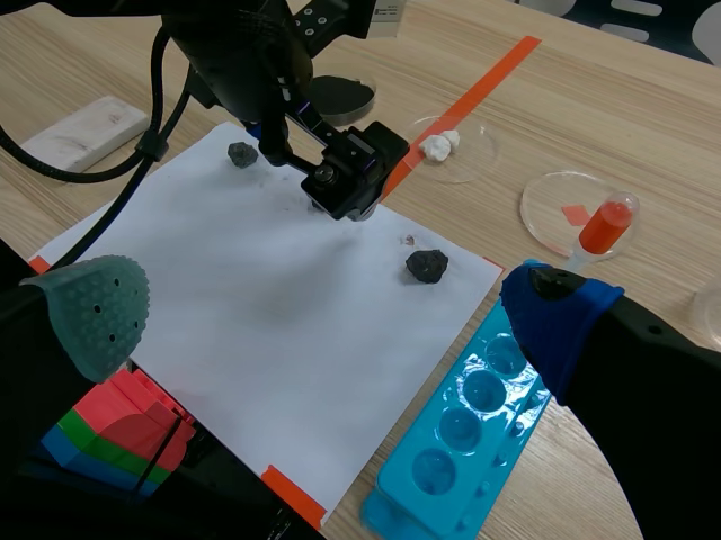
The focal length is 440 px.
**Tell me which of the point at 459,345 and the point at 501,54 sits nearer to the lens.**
the point at 459,345

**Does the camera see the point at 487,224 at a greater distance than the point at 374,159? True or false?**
true

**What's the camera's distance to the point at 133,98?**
45.4 centimetres

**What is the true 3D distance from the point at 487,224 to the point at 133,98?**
38.1 centimetres

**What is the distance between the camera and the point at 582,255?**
34.1 centimetres

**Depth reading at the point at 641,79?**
47.5 centimetres

